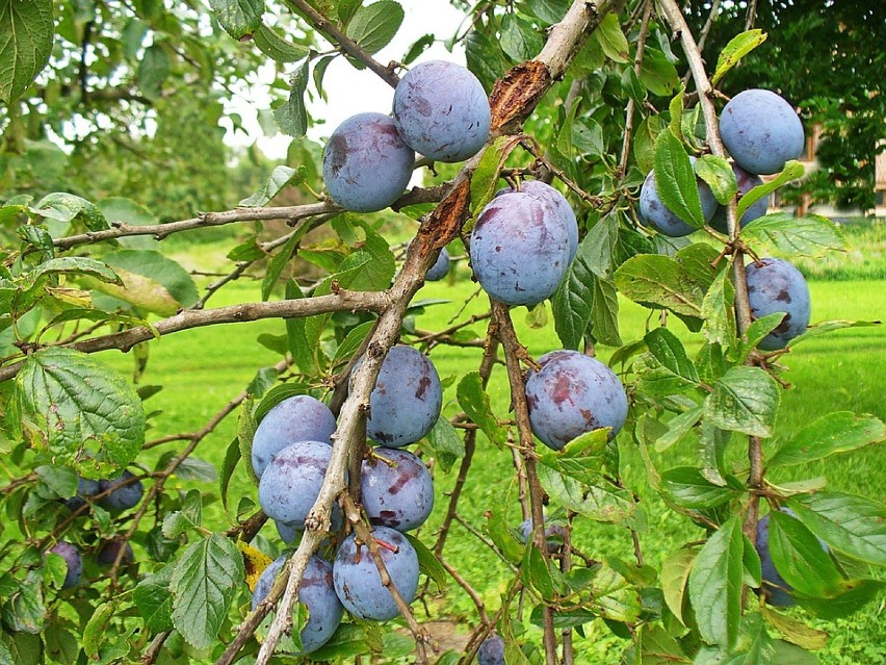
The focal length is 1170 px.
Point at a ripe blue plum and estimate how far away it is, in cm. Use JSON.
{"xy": [520, 249], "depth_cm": 43.0}
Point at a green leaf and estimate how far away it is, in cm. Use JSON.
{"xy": [719, 585], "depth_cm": 38.5}
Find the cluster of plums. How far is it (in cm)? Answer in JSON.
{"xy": [381, 493], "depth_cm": 43.6}
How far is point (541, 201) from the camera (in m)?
0.439
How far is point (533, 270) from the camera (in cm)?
43.2
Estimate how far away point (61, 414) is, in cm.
41.5
